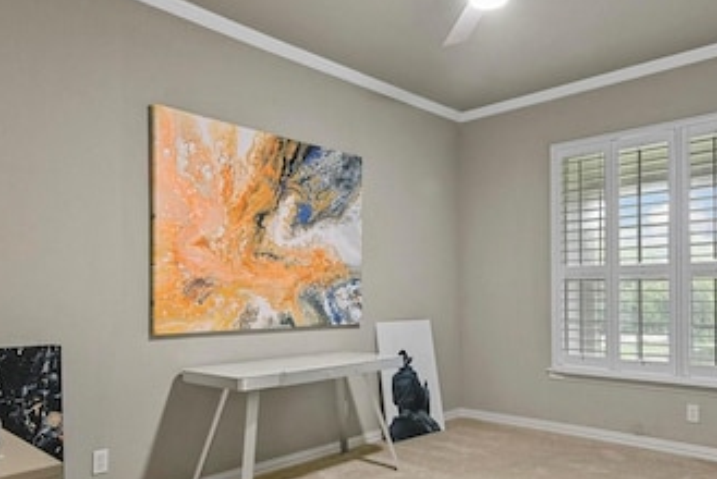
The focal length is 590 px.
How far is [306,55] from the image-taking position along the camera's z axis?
13.0 feet

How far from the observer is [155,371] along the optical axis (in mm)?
3072

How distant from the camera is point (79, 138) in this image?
9.58ft

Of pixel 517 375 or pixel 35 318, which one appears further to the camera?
pixel 517 375

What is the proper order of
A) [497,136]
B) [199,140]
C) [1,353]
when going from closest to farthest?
1. [1,353]
2. [199,140]
3. [497,136]

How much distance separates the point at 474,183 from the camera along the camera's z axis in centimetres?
507

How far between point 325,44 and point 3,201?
2.06m

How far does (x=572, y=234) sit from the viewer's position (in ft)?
14.4

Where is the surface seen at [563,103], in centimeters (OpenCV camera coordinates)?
(158, -102, 455)

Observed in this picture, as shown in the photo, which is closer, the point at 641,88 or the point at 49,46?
the point at 49,46

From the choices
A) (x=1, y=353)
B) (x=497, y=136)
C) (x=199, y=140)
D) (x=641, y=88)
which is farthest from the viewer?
(x=497, y=136)

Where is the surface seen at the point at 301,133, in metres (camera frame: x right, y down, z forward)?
(-0.35, -0.65, 3.92)

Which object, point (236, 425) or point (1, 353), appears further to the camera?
point (236, 425)

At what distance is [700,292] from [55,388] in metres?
3.74

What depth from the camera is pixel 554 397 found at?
171 inches

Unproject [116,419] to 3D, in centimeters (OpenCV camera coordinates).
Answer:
(-119, 90, 290)

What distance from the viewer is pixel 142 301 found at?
3060 mm

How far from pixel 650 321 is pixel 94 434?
349 cm

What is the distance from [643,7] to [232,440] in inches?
131

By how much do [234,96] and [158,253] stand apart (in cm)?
106

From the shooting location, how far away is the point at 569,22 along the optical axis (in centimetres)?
346

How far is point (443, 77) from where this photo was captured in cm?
438

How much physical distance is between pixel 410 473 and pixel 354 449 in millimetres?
666
